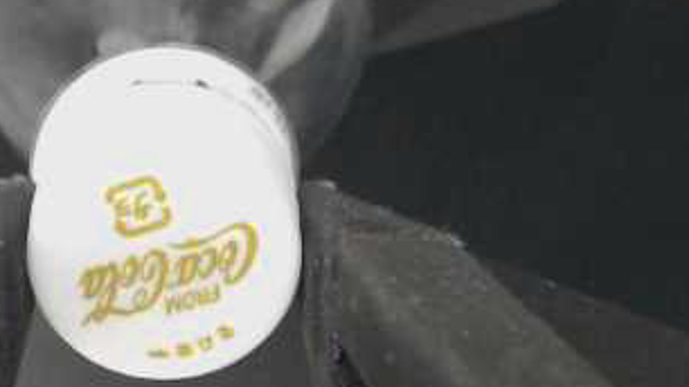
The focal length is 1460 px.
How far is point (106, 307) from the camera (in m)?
0.160
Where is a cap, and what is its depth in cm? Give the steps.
Location: (163, 230)
Opposite edges: (164, 46), (164, 379)
Size in the image = 379 − 46 = 333 px
True size ≈ 3.8 cm
Distance = focal length × true size / size in the image = 1460 × 3.8 / 333 = 16.7 cm
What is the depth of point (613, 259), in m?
0.372
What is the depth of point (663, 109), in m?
0.356
